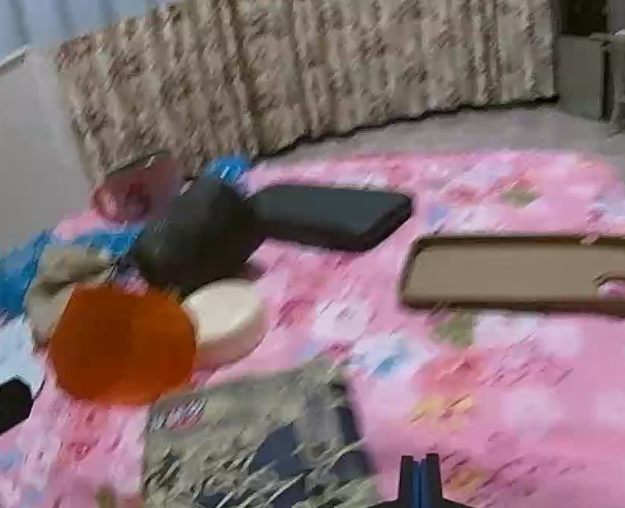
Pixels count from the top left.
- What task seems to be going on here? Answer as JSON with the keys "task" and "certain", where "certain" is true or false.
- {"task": "possibly picking up or sorting assorted objects on a cloth, though nothing is clearly being held", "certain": false}
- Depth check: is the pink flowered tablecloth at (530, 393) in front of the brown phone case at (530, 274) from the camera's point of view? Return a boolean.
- True
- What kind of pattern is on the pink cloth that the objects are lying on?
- It has a floral pattern, with flowers in several colours and some green leaves.
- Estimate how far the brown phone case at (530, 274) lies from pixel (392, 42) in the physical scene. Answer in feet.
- In the real scene, pixel (392, 42) and the brown phone case at (530, 274) are separated by 8.2 feet, point to point.
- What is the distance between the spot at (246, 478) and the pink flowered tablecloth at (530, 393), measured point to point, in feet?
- The real-world distance between the spot at (246, 478) and the pink flowered tablecloth at (530, 393) is approximately 0.4 feet.
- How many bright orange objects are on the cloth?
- There is one bright orange object.
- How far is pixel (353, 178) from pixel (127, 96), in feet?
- The estimated distance from pixel (127, 96) to pixel (353, 178) is 6.9 feet.
